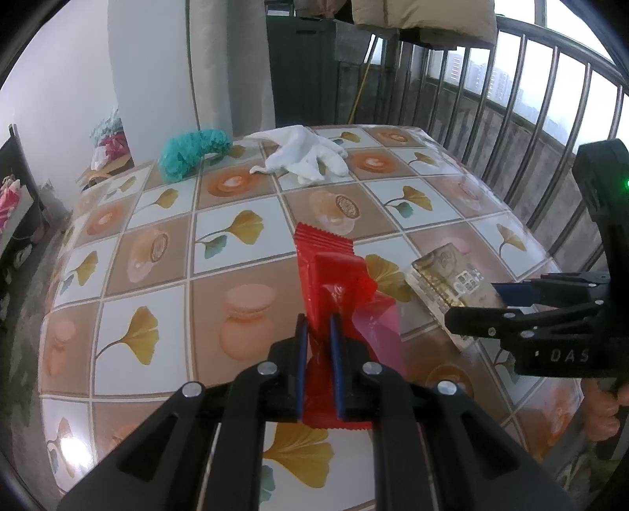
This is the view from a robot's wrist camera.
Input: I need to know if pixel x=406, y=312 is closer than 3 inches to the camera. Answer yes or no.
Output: No.
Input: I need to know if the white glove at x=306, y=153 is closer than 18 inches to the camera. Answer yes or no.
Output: Yes.
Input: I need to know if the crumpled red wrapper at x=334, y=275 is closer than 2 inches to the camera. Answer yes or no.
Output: No.
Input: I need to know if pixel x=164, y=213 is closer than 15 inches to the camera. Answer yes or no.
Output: Yes.
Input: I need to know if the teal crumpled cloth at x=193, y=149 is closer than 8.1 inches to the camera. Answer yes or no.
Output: No.
